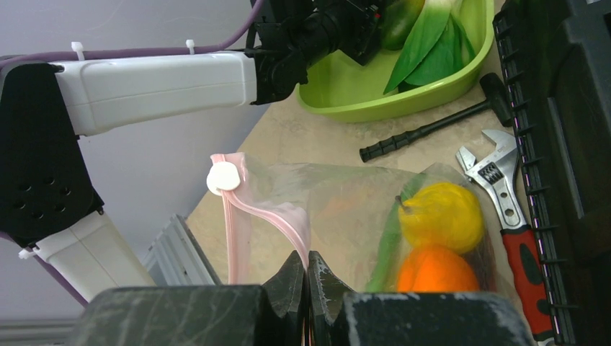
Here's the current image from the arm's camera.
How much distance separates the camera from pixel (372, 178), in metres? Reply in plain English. The distance from the camera to pixel (372, 178) is 0.445 m.
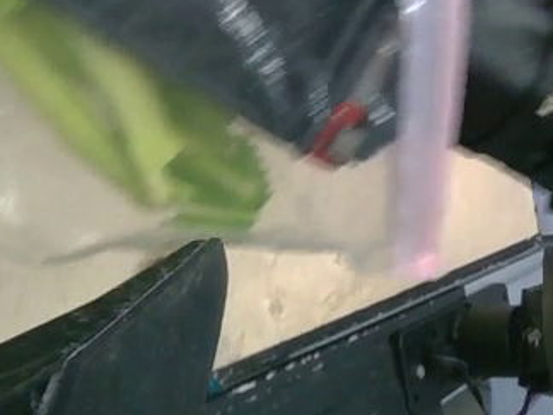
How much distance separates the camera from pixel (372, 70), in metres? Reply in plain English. The distance from the camera to pixel (372, 70) is 0.195 m.
